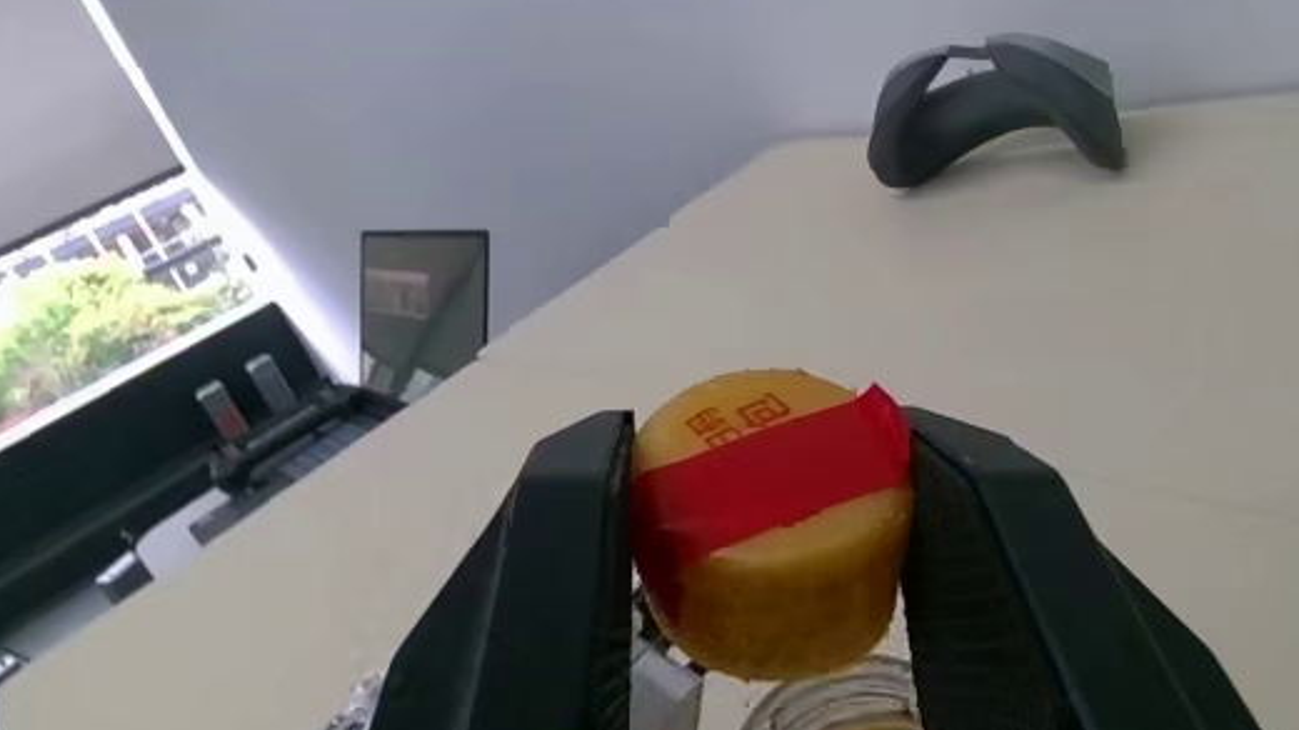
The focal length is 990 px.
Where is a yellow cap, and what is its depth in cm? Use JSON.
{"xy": [770, 526], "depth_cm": 8.5}
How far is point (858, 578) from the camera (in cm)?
8.5
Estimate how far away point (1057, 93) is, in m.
0.582
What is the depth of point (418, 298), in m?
1.040
